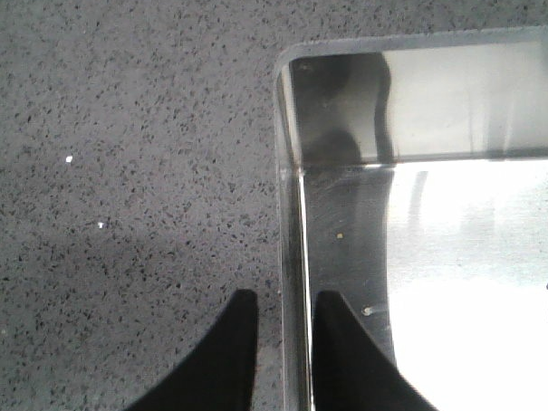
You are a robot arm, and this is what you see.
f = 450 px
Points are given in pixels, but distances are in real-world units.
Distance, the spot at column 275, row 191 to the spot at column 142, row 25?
Straight line: 12.9 centimetres.
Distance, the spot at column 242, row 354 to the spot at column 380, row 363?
Straight line: 2.5 centimetres.
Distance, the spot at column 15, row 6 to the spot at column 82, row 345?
Straight line: 20.7 centimetres.
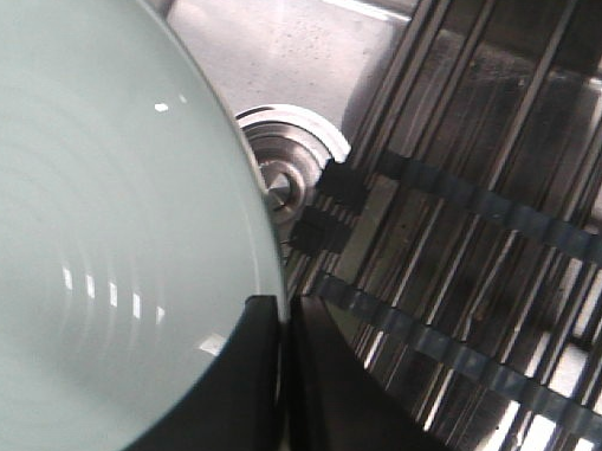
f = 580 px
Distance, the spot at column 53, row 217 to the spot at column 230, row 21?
Straight line: 35.6 centimetres.
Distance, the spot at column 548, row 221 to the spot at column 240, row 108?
Straight line: 26.1 centimetres.
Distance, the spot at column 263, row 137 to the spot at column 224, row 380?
Straight line: 37.6 centimetres.
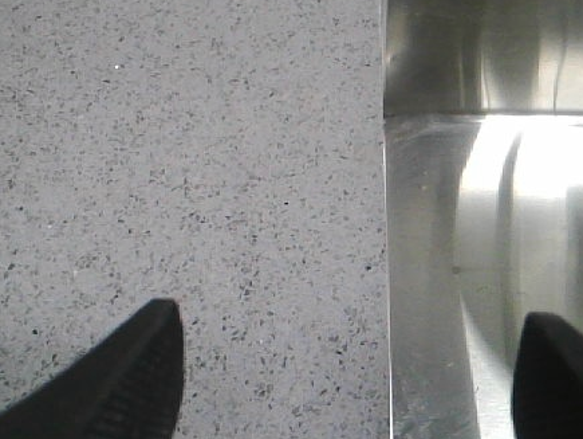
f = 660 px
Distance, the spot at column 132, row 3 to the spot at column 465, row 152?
Straight line: 29.8 centimetres.
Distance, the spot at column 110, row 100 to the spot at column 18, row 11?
Straight line: 8.3 centimetres.
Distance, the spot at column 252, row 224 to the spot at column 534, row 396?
Straight line: 20.3 centimetres.
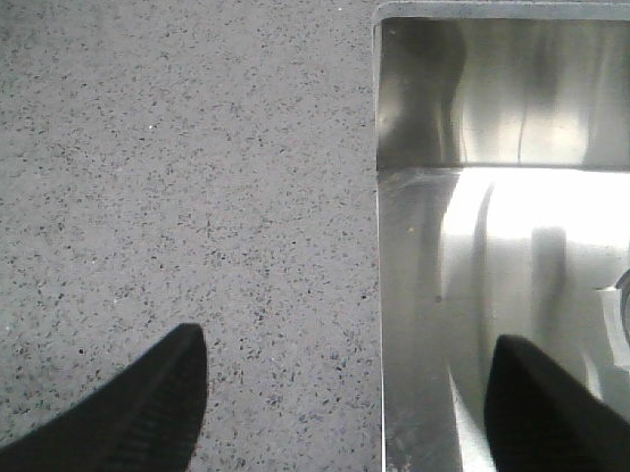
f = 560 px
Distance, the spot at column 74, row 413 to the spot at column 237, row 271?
Straight line: 21.5 centimetres.
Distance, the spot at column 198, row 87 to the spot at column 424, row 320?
Straight line: 28.0 centimetres.
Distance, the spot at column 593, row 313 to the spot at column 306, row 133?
Straight line: 32.8 centimetres.
